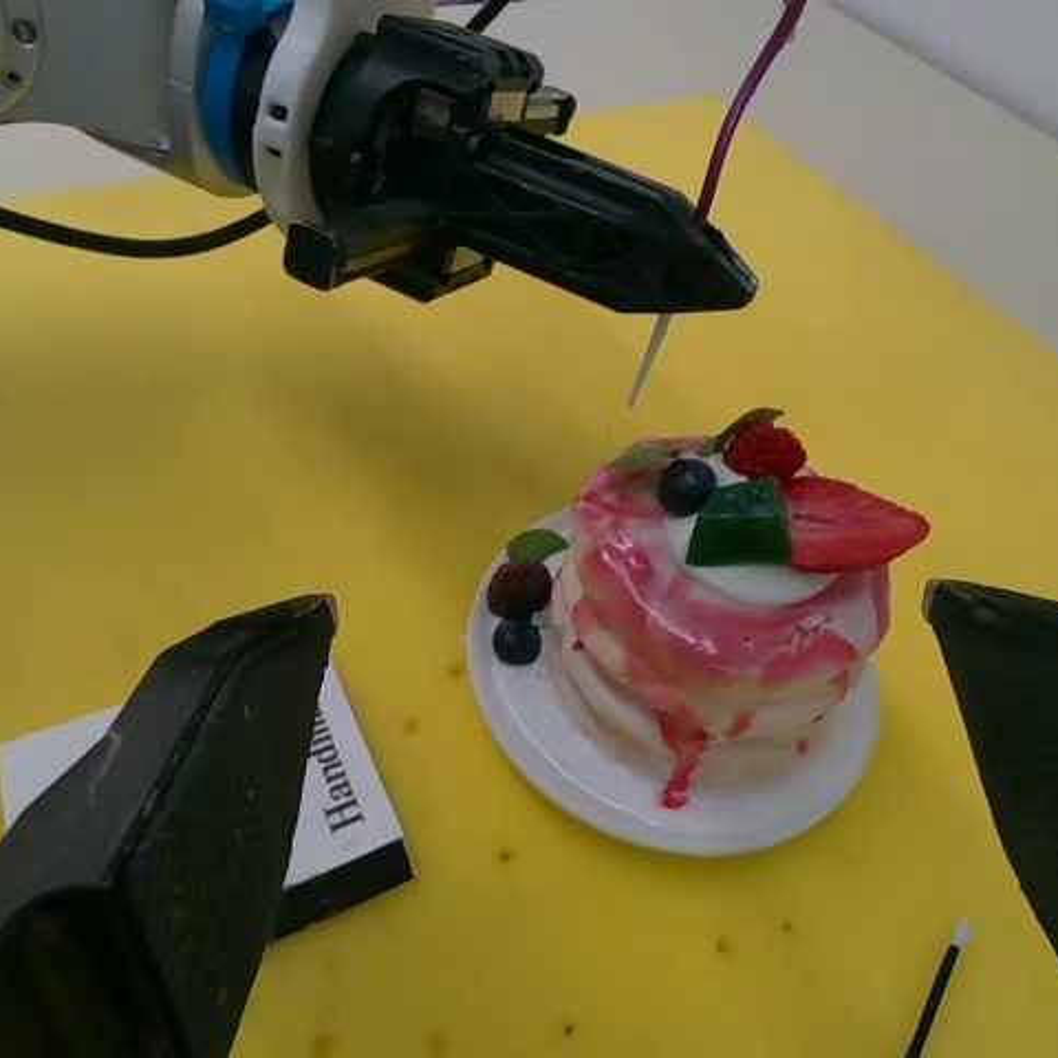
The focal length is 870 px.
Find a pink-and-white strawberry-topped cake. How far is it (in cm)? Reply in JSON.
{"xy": [706, 611], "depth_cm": 19.6}
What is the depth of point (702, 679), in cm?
19.8
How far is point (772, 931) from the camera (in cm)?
22.1
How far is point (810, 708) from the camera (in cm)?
20.9
